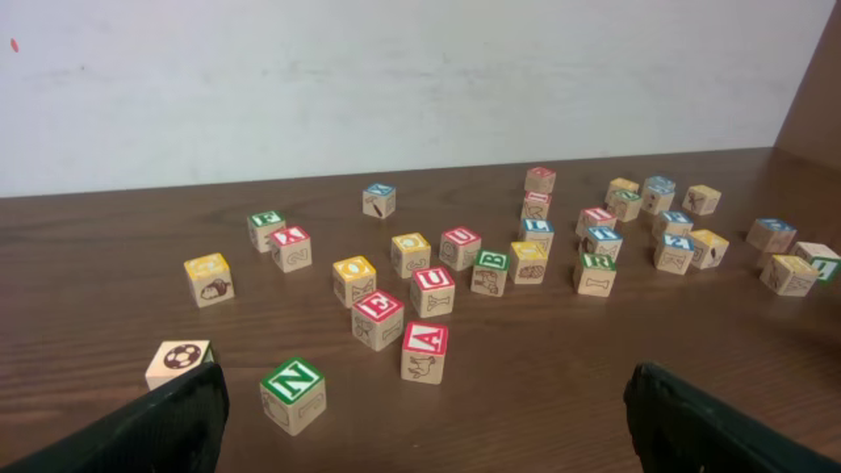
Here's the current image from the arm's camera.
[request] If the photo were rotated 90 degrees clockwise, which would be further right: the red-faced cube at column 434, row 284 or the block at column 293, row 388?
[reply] The red-faced cube.
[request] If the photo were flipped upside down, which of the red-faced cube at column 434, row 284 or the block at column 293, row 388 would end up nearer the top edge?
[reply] The block.
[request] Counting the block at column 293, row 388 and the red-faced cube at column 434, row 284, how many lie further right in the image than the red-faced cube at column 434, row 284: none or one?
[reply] None.
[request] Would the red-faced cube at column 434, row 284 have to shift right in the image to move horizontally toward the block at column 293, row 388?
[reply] No.
